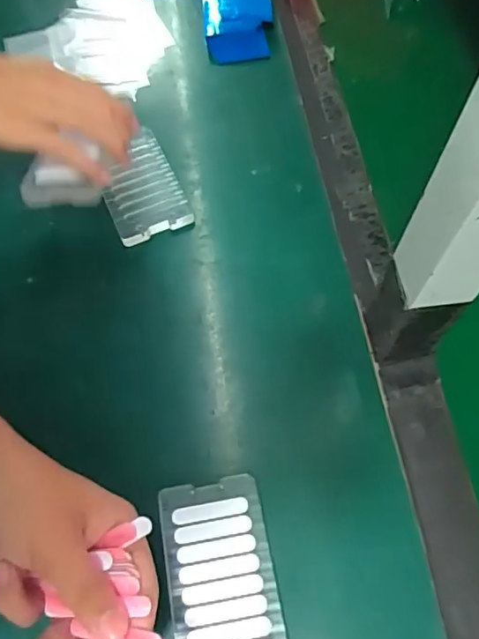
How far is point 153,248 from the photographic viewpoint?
0.482 metres

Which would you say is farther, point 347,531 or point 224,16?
point 224,16

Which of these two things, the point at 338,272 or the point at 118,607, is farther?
the point at 338,272

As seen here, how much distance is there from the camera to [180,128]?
21.06 inches

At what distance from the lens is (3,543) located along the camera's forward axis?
28.9 cm

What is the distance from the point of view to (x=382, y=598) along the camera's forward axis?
1.123 ft

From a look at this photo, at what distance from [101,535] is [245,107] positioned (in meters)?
0.421

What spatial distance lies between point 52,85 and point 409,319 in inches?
11.69

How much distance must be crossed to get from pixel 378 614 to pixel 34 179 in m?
0.401

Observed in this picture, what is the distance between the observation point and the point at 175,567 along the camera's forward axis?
1.150ft

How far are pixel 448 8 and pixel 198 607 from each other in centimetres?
71.8

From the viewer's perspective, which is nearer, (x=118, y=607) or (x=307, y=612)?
(x=118, y=607)

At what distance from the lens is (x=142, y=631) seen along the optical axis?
0.286 meters

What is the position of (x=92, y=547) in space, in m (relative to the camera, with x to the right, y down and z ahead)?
(-0.083, 0.129, 0.304)

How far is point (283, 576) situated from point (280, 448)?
0.274 ft

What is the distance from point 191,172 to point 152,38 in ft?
0.660

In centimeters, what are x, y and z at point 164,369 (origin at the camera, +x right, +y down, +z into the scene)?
(-6.0, 4.0, 43.1)

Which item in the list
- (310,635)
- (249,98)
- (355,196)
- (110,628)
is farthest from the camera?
(249,98)

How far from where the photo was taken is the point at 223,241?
47.5 centimetres

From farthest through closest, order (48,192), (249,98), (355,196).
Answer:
(249,98) > (355,196) > (48,192)

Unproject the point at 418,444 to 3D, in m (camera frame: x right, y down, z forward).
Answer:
(0.129, 0.090, 0.394)

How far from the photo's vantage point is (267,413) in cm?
40.7

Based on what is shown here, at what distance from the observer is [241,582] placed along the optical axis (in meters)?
0.346
